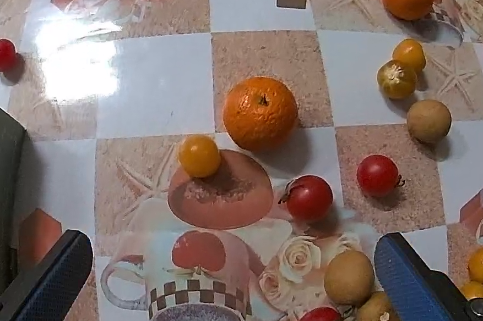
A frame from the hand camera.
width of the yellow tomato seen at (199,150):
2.0 centimetres
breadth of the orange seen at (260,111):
3.5 centimetres
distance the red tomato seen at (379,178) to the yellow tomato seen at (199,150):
9.0 centimetres
